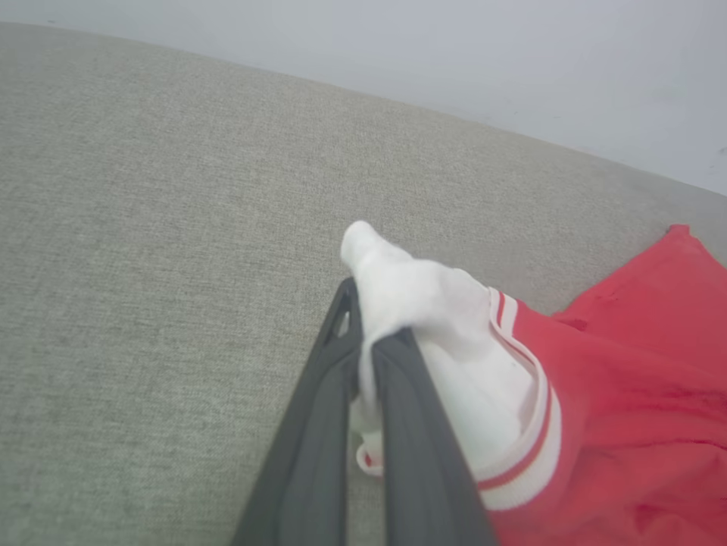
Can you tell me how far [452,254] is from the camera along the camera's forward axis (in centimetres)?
23.8

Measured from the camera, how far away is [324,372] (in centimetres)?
7.3

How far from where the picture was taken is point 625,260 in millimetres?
284

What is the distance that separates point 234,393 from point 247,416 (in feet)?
0.037

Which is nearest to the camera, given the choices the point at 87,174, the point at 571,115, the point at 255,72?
the point at 87,174

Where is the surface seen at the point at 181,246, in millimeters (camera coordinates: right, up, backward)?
(-93, 14, -194)

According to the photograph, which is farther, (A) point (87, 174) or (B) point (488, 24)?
(B) point (488, 24)

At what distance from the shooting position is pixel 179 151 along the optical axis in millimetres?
241

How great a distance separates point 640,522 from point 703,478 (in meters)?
0.049

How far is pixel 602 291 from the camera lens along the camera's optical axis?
0.808 ft

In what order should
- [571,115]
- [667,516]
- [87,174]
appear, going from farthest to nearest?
[571,115] → [87,174] → [667,516]

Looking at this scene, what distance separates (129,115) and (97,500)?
23.7 centimetres

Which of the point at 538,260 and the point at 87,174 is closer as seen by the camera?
the point at 87,174

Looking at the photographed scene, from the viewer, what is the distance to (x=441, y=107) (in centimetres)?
55.7

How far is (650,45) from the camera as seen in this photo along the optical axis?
495mm

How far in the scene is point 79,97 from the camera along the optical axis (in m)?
0.259

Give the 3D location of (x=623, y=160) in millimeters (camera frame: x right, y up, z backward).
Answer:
(465, 201, -633)

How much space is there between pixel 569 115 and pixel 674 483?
22.31 inches

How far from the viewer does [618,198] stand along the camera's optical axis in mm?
355

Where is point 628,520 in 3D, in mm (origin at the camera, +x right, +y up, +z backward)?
(117, -110, -159)

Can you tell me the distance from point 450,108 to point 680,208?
33.0 cm

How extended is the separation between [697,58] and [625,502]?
2.191 feet

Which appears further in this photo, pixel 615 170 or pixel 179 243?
pixel 615 170
